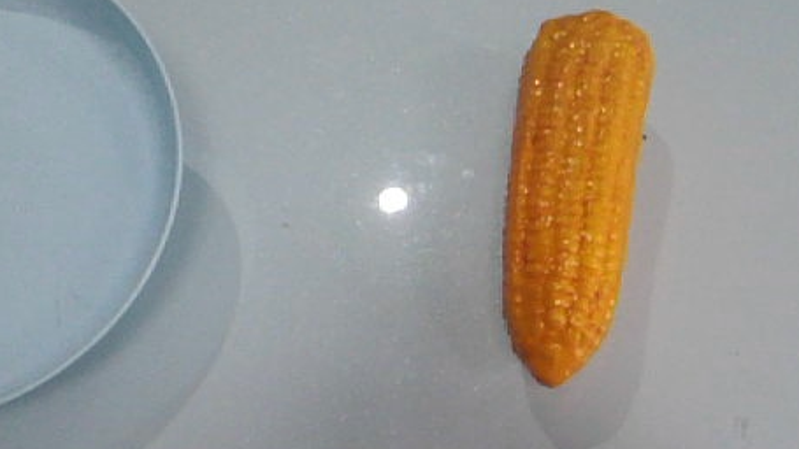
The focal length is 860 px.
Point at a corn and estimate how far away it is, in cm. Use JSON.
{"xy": [590, 62], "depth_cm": 29.1}
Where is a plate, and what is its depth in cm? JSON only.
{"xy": [28, 144], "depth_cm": 36.1}
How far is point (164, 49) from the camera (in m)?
0.374
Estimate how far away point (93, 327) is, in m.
0.322
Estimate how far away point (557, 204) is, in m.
0.276
